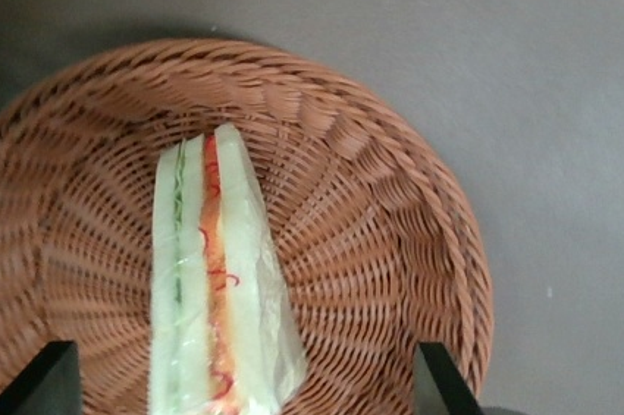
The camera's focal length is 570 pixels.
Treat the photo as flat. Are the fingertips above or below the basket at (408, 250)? below
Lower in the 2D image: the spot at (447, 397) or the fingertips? the spot at (447, 397)
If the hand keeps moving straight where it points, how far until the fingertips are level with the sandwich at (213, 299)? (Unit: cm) approx. 7.8 cm
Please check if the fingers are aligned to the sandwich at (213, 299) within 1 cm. no
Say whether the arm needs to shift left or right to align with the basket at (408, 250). right
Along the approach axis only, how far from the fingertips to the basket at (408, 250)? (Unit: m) approx. 0.153 m
